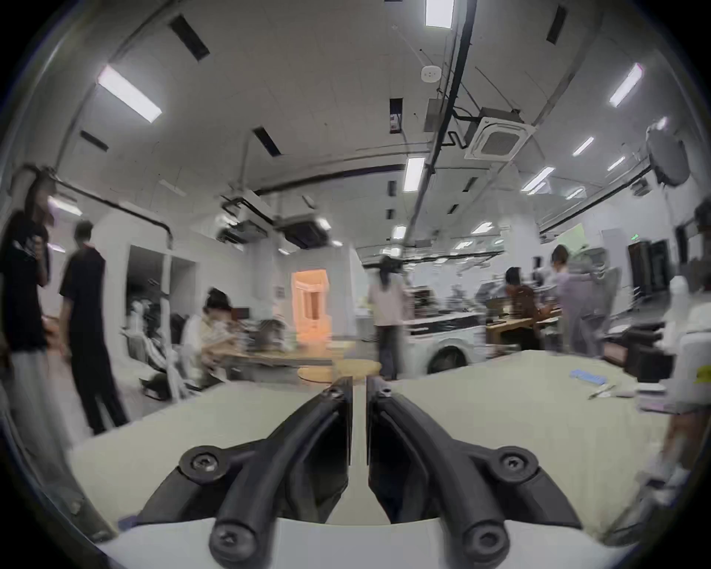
If I'm looking through this camera, how far away is point (323, 248)? Round it.
Answer: Approximately 6.7 meters
Compute the depth of point (280, 258) in camera coordinates. Round it.
Answer: Approximately 6.5 meters
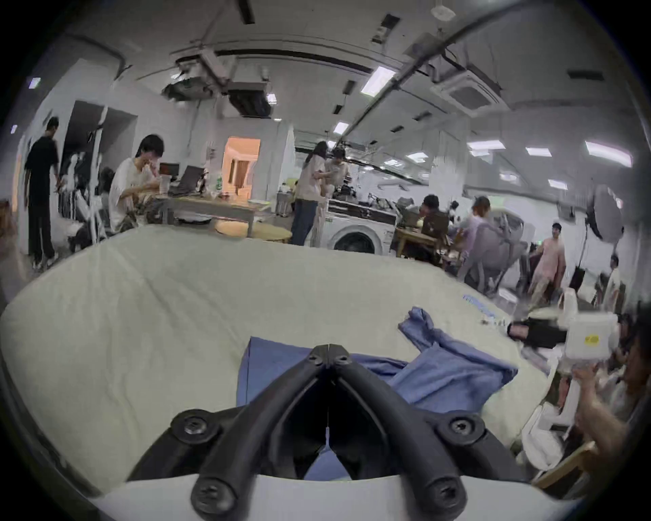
If I'm looking through this camera, how far away is point (365, 168)? Round it.
Answer: Approximately 7.5 meters
Compute the depth of point (203, 204) in camera coordinates. Round it.
Answer: Approximately 0.9 meters
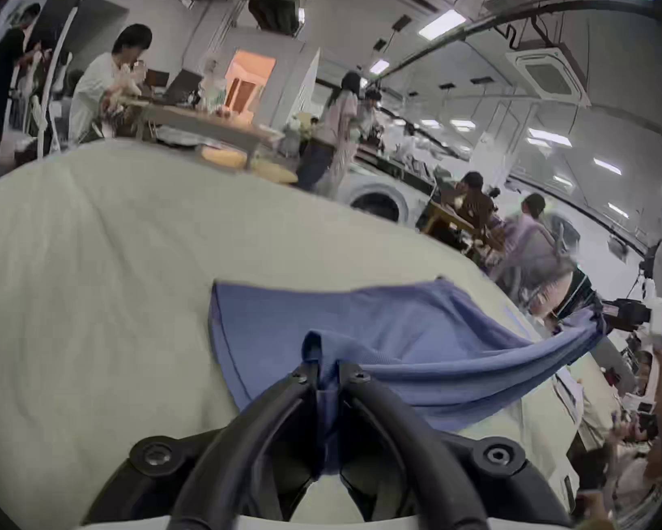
If I'm looking through this camera, how far away is point (431, 205)? Round it.
Answer: Approximately 1.4 meters
Compute the depth of point (235, 99) in camera coordinates. Round it.
Answer: Approximately 4.5 meters
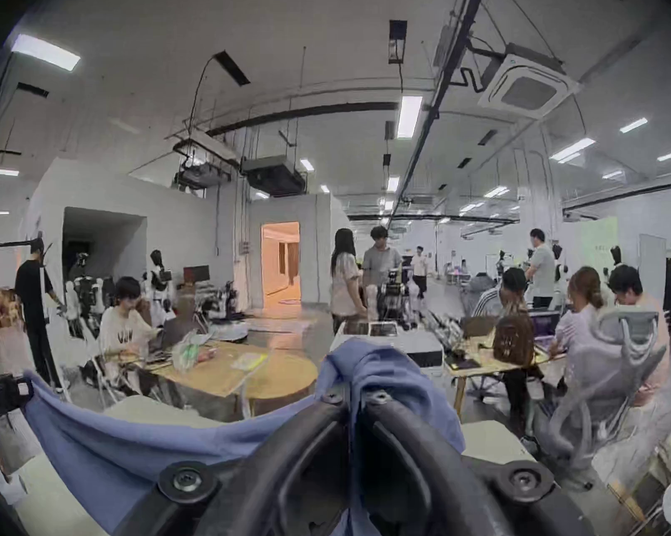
If I'm looking through this camera, how far away is point (387, 76)? Round it.
Answer: Approximately 3.0 meters
Compute the depth of point (433, 211) in camera coordinates. Round it.
Answer: Approximately 7.6 meters
